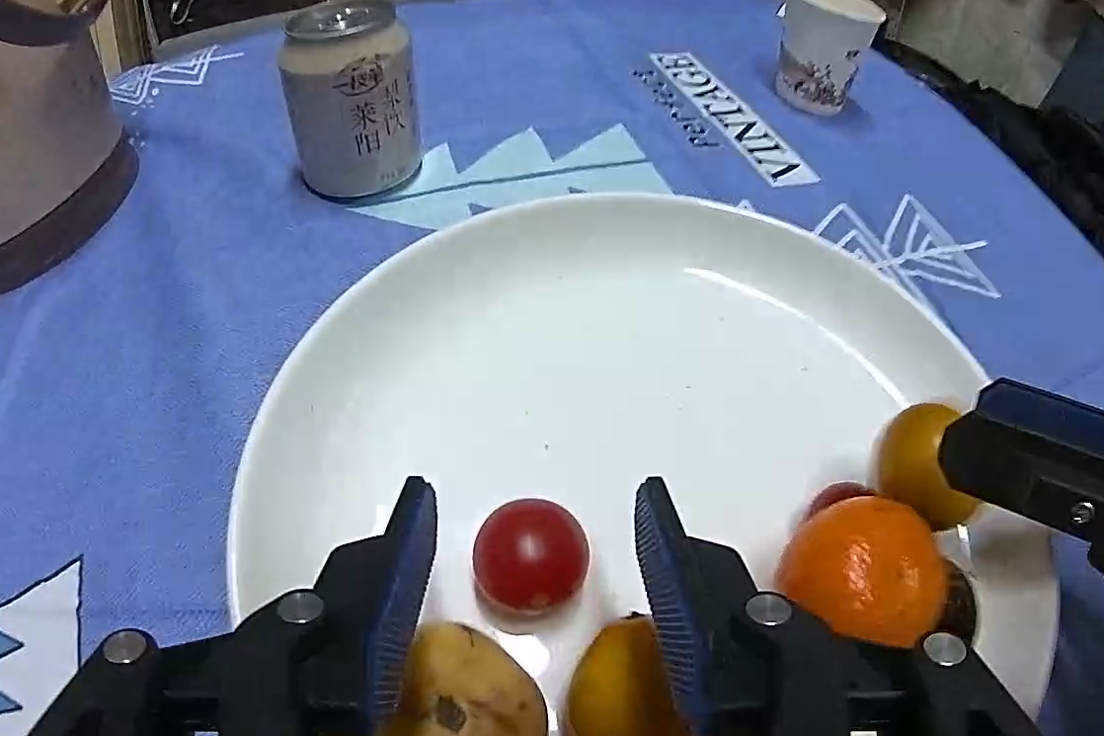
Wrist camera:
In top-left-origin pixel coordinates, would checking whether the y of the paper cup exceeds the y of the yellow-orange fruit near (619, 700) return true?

no

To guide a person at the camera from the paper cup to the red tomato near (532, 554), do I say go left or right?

left

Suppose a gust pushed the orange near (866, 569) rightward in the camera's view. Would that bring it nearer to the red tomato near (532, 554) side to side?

no

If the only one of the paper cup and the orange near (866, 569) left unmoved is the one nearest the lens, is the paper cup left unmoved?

no

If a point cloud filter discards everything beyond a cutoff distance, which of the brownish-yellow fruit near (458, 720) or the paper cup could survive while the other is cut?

the brownish-yellow fruit

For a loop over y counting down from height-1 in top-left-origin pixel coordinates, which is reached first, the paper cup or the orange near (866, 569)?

the orange

